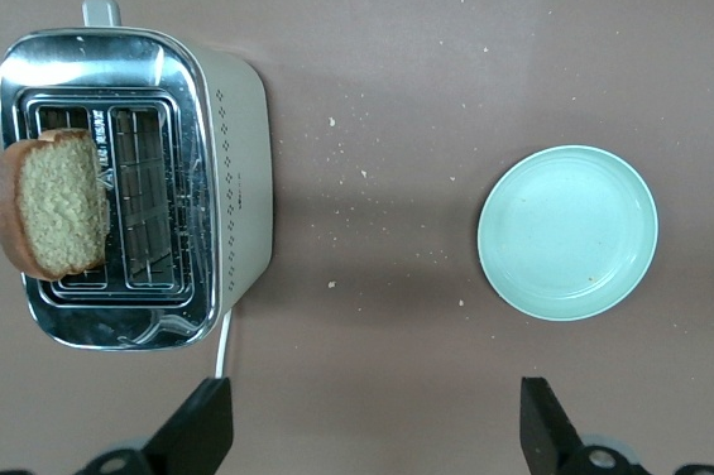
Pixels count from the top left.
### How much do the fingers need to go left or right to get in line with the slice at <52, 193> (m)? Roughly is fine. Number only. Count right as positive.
-0.24

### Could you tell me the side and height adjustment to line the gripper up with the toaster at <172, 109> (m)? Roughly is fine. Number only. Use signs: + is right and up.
-0.16, 0.11

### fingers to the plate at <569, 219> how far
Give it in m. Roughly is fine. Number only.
0.43

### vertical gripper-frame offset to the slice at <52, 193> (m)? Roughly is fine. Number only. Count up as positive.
0.05

